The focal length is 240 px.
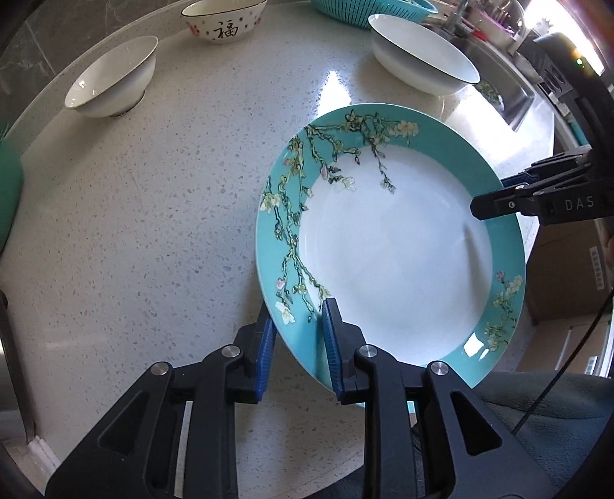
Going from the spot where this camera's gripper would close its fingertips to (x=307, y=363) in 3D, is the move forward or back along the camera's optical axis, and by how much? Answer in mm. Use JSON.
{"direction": "back", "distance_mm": 32}

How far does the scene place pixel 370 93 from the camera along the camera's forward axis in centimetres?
20.1

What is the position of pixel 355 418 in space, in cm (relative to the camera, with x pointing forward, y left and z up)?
(13.0, -3.8, -11.6)

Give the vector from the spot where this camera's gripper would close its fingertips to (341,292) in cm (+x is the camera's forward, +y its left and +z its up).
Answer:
(1.5, -2.6, 0.8)

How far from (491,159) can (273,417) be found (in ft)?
1.14

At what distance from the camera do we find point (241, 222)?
0.15m

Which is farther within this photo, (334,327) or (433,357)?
(433,357)

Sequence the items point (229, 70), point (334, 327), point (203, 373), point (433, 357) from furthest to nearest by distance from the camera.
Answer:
point (229, 70), point (433, 357), point (334, 327), point (203, 373)

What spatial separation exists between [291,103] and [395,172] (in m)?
0.11

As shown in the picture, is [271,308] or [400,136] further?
[400,136]

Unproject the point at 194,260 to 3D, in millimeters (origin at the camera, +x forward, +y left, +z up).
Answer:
(145, 70, -8)

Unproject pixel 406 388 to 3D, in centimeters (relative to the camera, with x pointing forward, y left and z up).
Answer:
(6.4, -3.6, -4.7)

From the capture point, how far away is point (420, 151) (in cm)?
16.9

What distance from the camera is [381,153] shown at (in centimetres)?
16.7

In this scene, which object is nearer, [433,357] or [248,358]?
[248,358]

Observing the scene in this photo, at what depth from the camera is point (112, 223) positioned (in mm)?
145

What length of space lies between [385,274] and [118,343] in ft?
0.65

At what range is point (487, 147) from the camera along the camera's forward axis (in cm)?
21.2

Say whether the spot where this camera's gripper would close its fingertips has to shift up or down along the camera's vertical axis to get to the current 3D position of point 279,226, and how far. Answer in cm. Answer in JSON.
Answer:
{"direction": "up", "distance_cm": 4.7}

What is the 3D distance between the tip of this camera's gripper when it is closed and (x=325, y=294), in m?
0.02

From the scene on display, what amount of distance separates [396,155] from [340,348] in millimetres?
153

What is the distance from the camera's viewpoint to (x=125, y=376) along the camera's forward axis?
0.12 m

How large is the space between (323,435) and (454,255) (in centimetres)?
16.6

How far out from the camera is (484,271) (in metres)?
0.15

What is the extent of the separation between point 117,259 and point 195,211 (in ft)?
0.24

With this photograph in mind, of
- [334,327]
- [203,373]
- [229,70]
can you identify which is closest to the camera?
[203,373]

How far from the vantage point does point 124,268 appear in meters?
0.14
